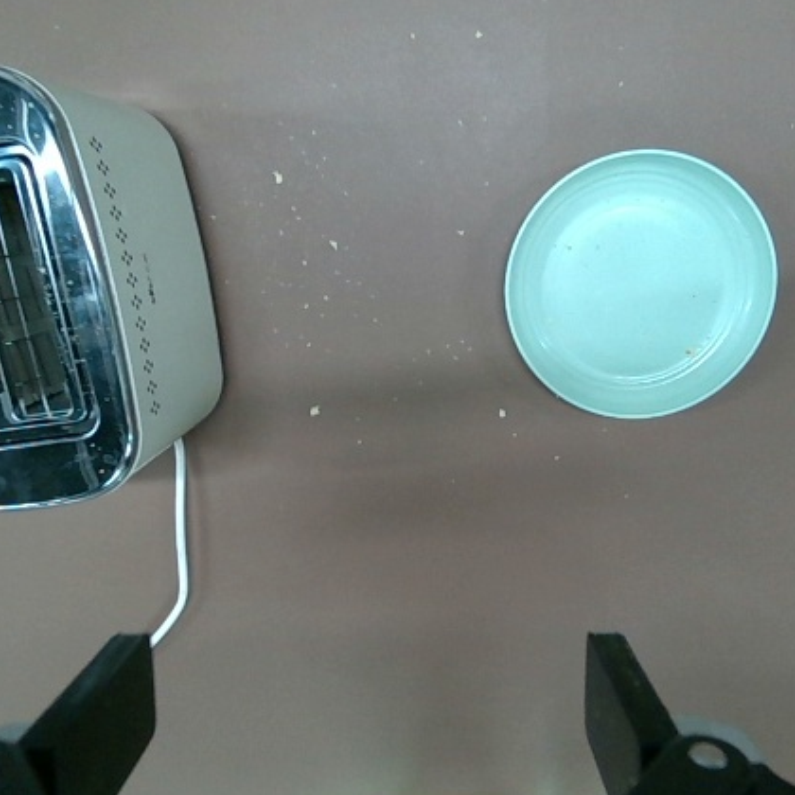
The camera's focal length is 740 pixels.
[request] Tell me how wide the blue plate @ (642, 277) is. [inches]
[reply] 7.7 inches
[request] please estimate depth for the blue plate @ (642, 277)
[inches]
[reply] 21.8 inches
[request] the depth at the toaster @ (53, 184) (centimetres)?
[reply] 39.0 centimetres
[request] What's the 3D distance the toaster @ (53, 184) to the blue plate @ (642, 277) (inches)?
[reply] 15.7 inches
